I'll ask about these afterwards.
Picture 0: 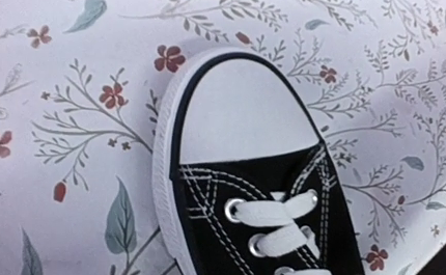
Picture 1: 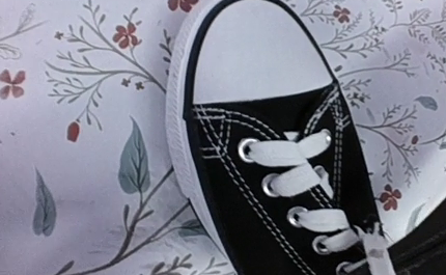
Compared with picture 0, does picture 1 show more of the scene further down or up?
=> down
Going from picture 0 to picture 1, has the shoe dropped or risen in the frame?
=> risen
